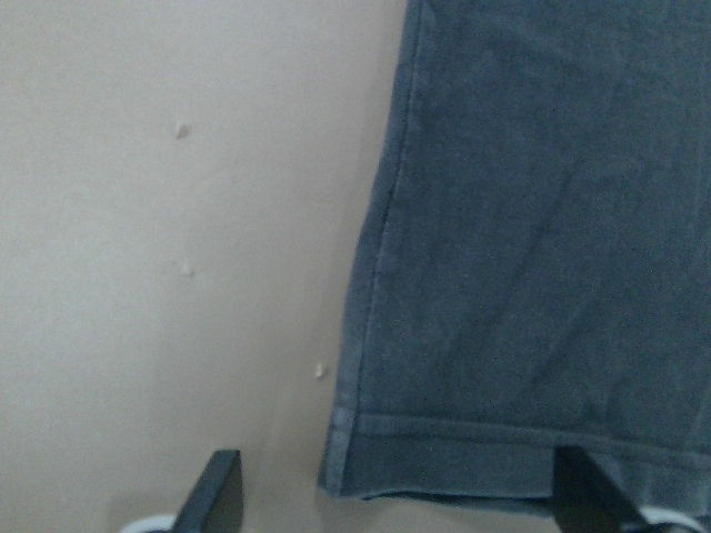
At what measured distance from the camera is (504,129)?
189mm

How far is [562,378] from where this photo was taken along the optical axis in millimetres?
180

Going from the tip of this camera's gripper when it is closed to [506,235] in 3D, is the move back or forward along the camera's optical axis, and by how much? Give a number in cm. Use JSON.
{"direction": "forward", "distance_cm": 2.2}

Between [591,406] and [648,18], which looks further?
[648,18]

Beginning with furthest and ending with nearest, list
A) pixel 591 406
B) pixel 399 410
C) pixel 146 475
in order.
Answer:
pixel 591 406 → pixel 399 410 → pixel 146 475

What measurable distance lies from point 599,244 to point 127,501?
0.18 meters

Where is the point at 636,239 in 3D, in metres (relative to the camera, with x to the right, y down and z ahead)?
(0.108, -0.010, 0.200)

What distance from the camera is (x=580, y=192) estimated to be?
19.6 cm

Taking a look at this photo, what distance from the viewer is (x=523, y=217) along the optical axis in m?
0.19

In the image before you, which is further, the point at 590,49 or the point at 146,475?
the point at 590,49

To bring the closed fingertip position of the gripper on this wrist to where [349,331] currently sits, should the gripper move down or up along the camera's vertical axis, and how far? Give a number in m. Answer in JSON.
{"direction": "up", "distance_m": 0.038}

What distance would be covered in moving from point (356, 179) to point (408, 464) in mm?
93

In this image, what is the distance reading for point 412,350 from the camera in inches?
6.43

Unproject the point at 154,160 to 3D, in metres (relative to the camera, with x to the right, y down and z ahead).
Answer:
(-0.061, -0.031, 0.152)

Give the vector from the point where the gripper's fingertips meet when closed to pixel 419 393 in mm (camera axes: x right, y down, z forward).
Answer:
(7, -18, 2)

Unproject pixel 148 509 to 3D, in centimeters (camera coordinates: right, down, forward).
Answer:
(-5.7, 6.6, 13.9)

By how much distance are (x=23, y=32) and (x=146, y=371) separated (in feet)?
0.34

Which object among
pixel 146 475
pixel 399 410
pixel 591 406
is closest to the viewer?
pixel 146 475

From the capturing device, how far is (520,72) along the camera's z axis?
195mm

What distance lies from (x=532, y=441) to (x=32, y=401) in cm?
15.1

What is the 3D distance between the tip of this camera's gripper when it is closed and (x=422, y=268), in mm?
59

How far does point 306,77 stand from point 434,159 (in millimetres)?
51

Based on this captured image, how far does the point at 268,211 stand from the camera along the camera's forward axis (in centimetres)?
16.0

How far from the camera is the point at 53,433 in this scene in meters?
0.14

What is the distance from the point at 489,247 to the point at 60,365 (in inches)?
5.36

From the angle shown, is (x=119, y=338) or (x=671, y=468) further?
(x=671, y=468)

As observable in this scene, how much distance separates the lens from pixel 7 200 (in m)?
0.14
